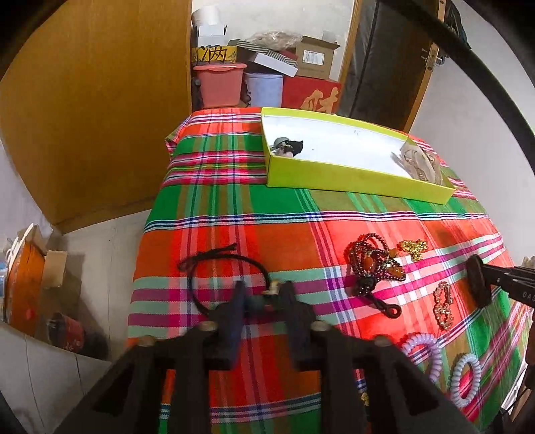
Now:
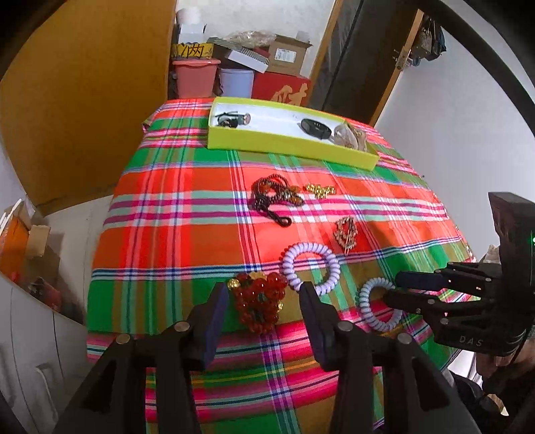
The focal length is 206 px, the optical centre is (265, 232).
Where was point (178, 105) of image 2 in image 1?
[210, 118]
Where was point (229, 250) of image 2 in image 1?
hidden
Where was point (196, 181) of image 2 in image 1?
[266, 250]
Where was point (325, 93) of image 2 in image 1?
[353, 97]
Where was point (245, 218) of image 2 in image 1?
[346, 312]
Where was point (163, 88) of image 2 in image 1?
[186, 96]
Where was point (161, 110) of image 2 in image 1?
[189, 123]
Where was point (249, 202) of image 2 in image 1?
[346, 284]
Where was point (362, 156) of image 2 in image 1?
[441, 190]
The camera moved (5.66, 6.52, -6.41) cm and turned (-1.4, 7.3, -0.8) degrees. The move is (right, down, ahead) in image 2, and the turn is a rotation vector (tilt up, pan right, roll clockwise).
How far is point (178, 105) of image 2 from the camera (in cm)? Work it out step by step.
In image 1: (210, 118)
Lens distortion: too large to triangulate
Depth by eye ≈ 34.1 cm
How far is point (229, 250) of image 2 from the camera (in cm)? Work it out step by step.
In image 1: hidden, so can't triangulate
Depth by eye ≈ 17.0 cm
